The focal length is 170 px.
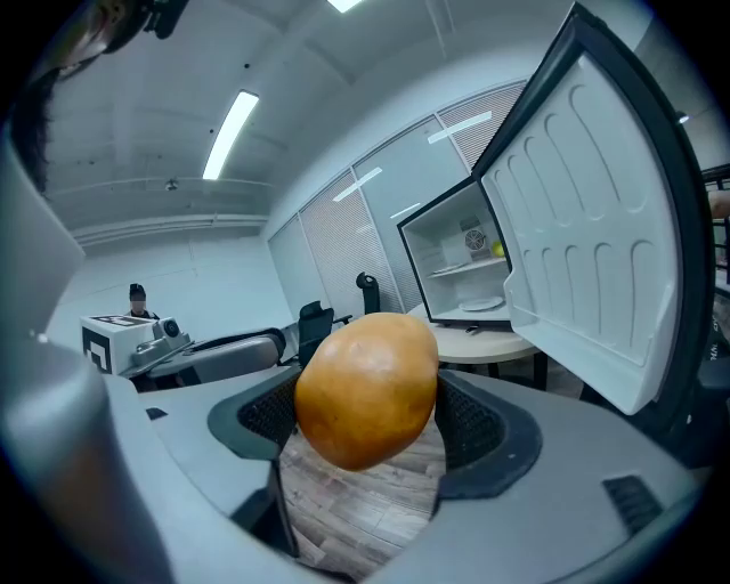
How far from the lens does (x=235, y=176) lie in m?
2.279

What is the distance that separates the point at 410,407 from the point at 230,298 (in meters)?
3.188

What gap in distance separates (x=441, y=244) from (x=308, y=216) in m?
2.125

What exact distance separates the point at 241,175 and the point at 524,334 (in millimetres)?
3894

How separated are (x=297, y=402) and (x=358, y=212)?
81.06 inches

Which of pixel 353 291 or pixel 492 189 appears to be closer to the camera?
pixel 492 189

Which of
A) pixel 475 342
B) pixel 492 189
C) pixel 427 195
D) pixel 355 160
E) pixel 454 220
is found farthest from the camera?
pixel 355 160

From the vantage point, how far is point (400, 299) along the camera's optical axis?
1.871 m

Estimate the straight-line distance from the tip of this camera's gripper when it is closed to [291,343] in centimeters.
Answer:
328.7

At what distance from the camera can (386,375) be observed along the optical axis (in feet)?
0.207

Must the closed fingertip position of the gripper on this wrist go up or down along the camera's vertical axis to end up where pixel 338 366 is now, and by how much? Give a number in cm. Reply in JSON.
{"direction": "up", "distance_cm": 2.1}

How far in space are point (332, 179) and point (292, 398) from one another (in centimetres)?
240.9

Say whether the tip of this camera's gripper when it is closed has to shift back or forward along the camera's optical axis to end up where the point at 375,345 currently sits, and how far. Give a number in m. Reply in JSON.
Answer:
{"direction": "back", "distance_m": 0.037}

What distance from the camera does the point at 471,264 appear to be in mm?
605

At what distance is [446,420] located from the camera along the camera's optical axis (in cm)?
6.8

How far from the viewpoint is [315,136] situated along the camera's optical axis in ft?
6.432

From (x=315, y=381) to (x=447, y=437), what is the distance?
70 millimetres

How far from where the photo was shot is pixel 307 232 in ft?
7.848

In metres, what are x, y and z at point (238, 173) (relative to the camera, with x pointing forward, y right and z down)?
(2.270, -2.223, -1.991)

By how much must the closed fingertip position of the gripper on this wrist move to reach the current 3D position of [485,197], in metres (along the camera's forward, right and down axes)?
(0.241, 0.299, -0.275)

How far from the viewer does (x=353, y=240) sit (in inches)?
79.31

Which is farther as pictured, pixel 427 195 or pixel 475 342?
pixel 427 195

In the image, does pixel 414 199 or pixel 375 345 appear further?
pixel 414 199

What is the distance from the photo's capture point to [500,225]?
1.059 feet

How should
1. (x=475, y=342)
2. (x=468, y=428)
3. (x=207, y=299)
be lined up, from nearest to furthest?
(x=468, y=428)
(x=475, y=342)
(x=207, y=299)

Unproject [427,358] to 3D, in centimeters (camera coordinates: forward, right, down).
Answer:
(7.6, 2.9, 3.3)

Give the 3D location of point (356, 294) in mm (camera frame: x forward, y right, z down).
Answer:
(2156, -128, 85)
